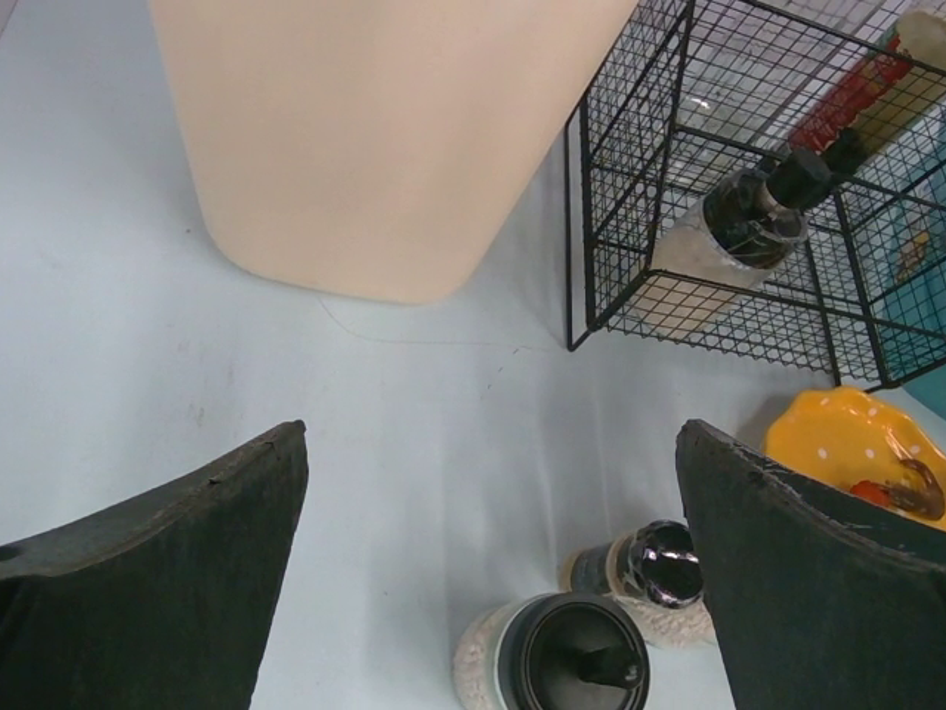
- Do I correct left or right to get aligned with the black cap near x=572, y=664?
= right
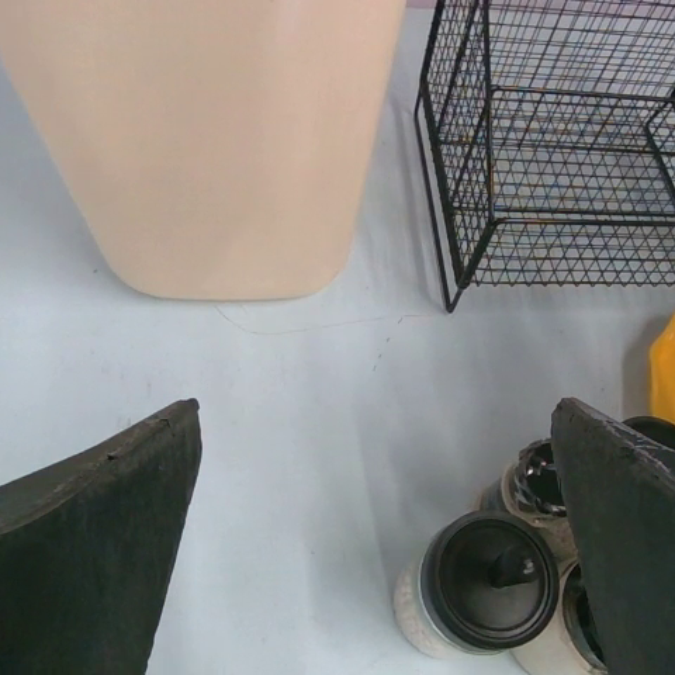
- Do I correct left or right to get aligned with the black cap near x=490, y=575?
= right
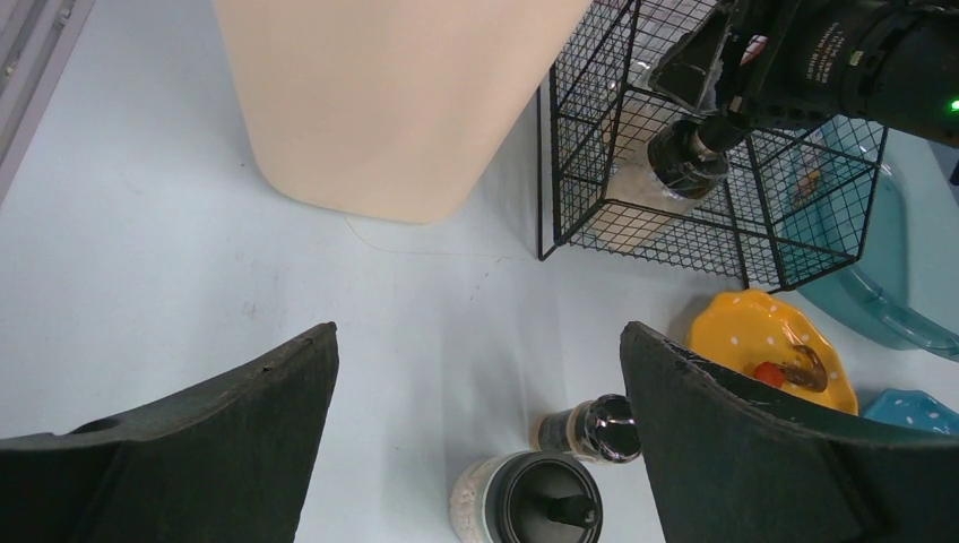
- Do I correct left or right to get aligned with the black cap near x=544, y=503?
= right
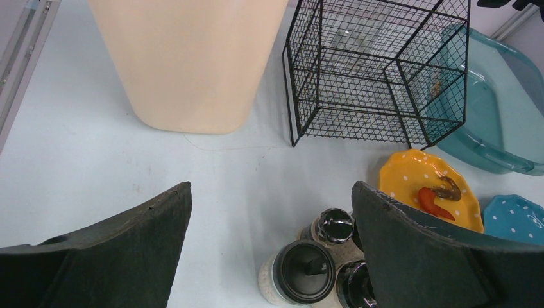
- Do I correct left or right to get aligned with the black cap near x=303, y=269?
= right
